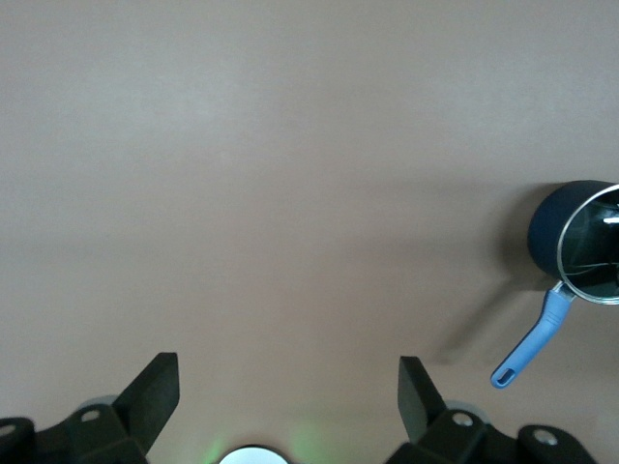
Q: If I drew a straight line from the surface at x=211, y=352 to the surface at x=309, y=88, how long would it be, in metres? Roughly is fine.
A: 0.46 m
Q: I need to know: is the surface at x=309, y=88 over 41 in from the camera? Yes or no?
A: no
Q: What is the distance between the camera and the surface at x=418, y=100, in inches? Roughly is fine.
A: 21 in
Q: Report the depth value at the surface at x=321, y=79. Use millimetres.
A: 530 mm
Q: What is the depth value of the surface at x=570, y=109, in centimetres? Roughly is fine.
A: 54 cm
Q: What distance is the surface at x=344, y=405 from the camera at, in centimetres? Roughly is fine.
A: 66 cm
